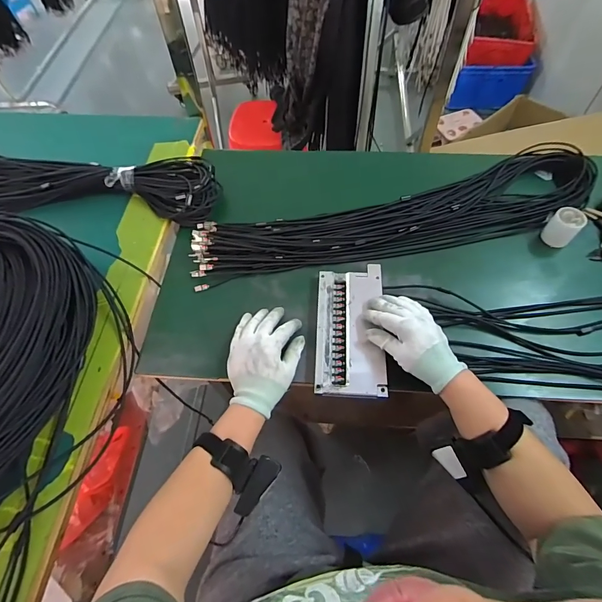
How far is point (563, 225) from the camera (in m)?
0.605
